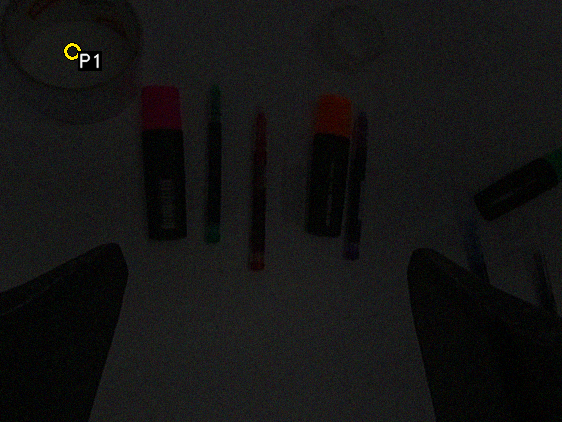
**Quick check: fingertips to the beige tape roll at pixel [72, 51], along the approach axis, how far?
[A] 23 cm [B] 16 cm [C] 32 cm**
A

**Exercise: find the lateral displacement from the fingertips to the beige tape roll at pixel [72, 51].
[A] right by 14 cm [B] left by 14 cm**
B

